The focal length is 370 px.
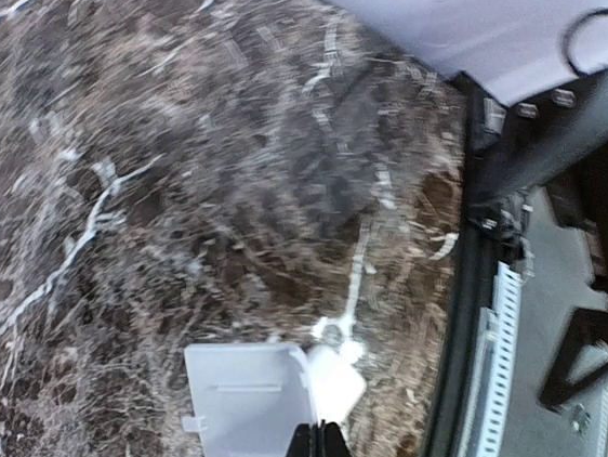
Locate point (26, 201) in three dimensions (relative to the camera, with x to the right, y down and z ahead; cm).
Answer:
(-20.7, -2.1, 22.3)

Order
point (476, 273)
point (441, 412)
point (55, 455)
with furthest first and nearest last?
point (476, 273), point (441, 412), point (55, 455)

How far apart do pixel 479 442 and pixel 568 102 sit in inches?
13.99

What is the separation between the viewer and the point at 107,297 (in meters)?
0.231

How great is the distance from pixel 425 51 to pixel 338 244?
1.327 ft

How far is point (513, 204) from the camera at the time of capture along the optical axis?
1.540 ft

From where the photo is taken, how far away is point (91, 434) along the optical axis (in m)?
0.193

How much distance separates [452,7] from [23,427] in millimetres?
693

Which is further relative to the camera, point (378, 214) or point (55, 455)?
point (378, 214)

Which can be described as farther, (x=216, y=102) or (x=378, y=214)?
(x=378, y=214)

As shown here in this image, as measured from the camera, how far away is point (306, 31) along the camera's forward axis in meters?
0.419

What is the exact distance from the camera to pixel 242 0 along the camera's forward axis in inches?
15.49

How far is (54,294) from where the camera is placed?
0.214 m

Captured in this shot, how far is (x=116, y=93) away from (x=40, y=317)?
0.196 m

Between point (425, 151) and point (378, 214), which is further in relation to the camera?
point (425, 151)

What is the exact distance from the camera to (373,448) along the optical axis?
27.5 centimetres

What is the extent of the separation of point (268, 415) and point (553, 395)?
0.395 feet

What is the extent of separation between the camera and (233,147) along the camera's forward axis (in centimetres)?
31.6

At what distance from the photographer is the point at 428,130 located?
1.486 feet

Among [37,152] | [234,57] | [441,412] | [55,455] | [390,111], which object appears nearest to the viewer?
[55,455]

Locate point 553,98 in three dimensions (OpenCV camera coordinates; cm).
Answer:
(10.4, -5.5, 12.5)

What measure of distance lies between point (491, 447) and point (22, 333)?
0.454 m

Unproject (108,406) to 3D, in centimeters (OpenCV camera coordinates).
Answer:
(-13.2, 11.8, 20.6)
